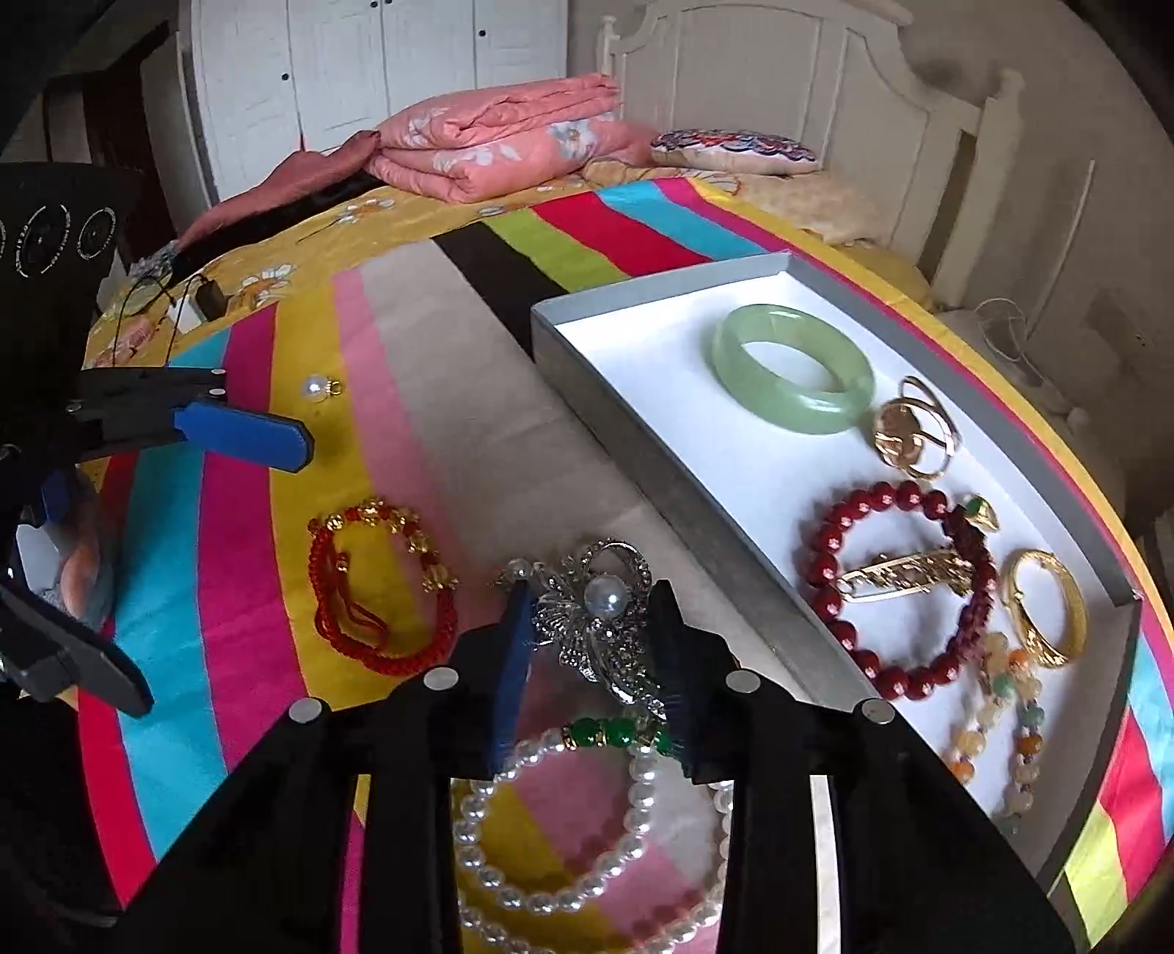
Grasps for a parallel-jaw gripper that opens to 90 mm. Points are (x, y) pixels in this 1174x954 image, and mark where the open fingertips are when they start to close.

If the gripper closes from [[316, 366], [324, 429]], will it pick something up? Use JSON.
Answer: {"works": true}

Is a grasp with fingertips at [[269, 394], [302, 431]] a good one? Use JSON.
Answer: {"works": false, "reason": "misses"}

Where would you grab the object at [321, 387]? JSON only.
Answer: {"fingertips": [[302, 378], [341, 413]]}

